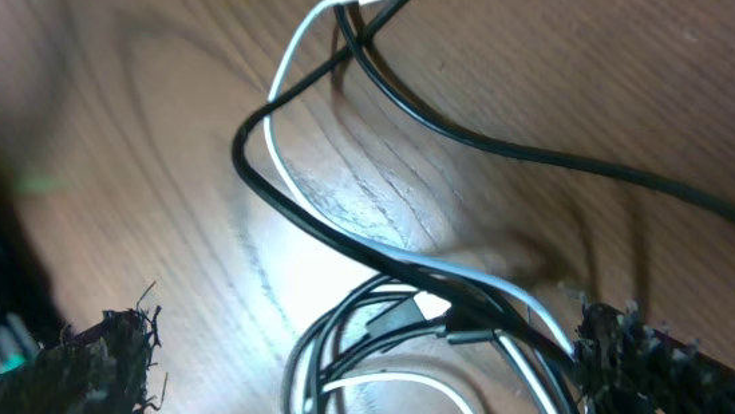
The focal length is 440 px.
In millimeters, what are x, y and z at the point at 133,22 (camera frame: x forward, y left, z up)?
(238, 134, 105)

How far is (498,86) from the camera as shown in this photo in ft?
0.57

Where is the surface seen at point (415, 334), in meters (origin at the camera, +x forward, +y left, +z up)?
(0.191, -0.021, -0.055)

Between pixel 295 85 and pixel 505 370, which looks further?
pixel 295 85

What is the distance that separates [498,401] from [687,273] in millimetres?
86

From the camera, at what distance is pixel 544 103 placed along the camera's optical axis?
0.557ft

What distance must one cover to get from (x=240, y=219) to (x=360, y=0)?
0.12m

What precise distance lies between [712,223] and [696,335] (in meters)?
0.04

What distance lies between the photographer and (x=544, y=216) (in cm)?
17.2

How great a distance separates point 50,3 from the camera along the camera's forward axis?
0.26 metres

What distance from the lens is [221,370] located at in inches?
9.08

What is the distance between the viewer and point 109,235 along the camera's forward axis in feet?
0.83

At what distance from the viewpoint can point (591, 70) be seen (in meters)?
0.16

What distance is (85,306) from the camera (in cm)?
26.4

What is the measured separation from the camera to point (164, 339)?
243 millimetres

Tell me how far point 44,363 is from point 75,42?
0.26 m

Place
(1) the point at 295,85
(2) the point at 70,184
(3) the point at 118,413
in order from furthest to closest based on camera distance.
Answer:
(2) the point at 70,184, (1) the point at 295,85, (3) the point at 118,413

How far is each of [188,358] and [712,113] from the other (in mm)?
262

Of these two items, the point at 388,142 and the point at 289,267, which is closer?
the point at 388,142

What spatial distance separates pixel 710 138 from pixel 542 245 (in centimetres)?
6.7

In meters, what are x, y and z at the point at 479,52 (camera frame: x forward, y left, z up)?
(0.177, -0.046, 0.063)

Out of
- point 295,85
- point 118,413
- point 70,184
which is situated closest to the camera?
point 118,413

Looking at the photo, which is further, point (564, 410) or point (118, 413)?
point (564, 410)
